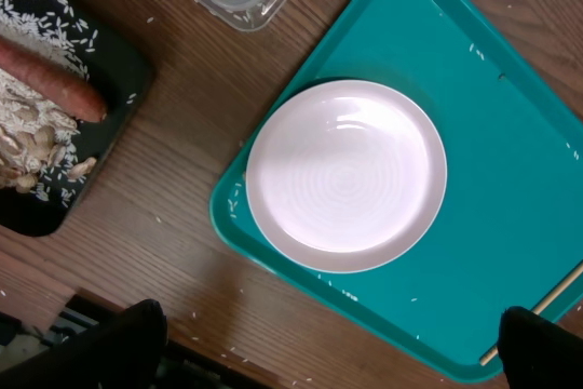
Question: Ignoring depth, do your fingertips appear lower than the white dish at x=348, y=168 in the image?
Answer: Yes.

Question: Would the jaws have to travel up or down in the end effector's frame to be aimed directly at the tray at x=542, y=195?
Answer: In the tool frame, pointing straight at the tray at x=542, y=195 requires the gripper to move down.

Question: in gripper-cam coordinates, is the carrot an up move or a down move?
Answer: Go up to aim at the carrot.

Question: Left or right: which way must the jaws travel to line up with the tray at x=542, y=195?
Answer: right

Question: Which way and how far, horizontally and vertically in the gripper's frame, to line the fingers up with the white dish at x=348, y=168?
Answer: Move 1.3 centimetres to the right and 5.2 centimetres down.

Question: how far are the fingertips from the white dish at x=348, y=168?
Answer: About 24.9 centimetres from the white dish.

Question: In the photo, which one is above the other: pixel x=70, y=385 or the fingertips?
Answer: In the photo, the fingertips are above pixel x=70, y=385.

